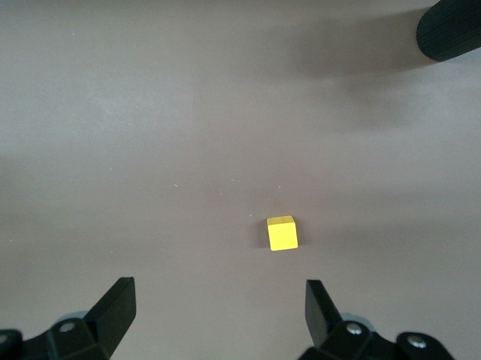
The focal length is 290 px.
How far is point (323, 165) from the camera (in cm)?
54.9
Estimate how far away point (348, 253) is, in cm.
57.4
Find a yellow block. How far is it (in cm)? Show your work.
Location: (281, 228)
Endpoints: (269, 235), (295, 231)
Span in pixels = √((295 − 269)² + (235 − 231)²) = 26 px
True span ≈ 4.7 cm
Depth = focal length × true span ÷ span in pixels = 290 × 4.7 ÷ 26 = 52.4 cm
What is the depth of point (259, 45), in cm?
52.0
